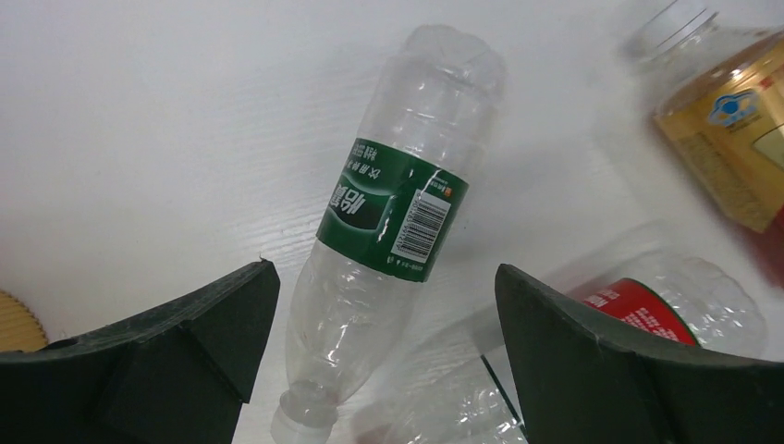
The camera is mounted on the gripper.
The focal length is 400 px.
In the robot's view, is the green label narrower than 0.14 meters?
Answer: Yes.
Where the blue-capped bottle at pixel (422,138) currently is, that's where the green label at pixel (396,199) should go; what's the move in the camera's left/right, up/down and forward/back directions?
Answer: Right 0.012 meters, up 0.028 meters, forward 0.000 meters.
